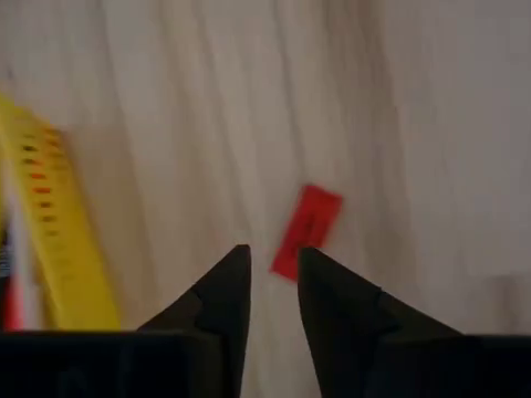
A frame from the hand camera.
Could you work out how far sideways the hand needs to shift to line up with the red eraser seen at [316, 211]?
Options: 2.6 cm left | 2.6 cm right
2.6 cm right
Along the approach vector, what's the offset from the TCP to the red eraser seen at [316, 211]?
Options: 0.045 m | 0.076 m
0.076 m
